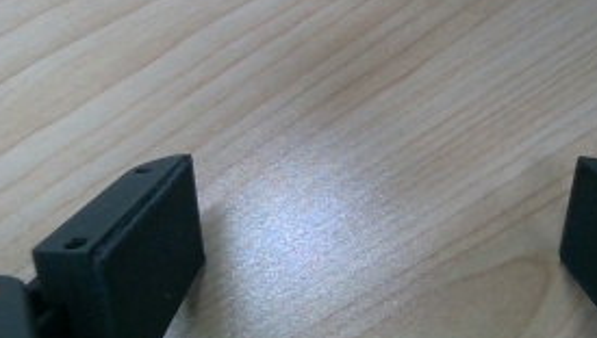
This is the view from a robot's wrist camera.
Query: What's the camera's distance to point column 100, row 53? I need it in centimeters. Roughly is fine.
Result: roughly 13 centimetres
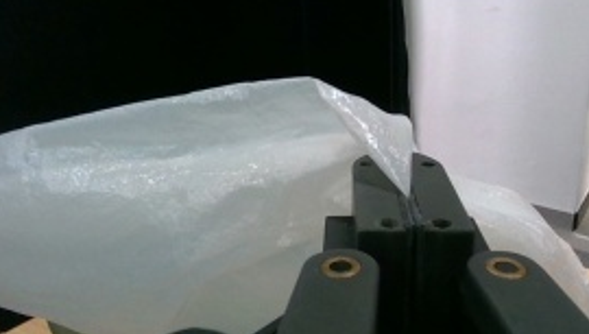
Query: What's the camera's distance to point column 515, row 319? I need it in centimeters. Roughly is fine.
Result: roughly 6 centimetres
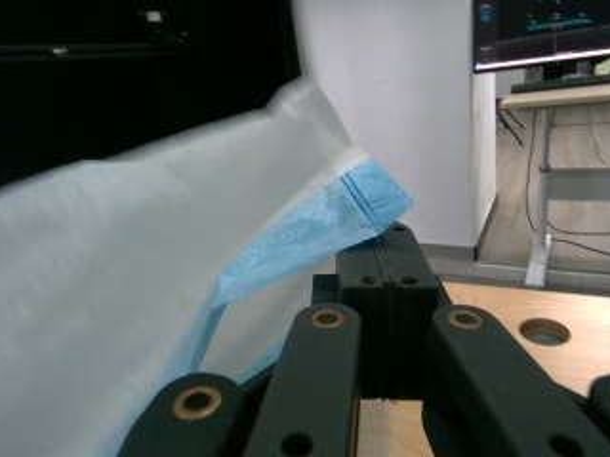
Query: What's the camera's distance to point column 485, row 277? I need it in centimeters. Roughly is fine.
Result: roughly 171 centimetres
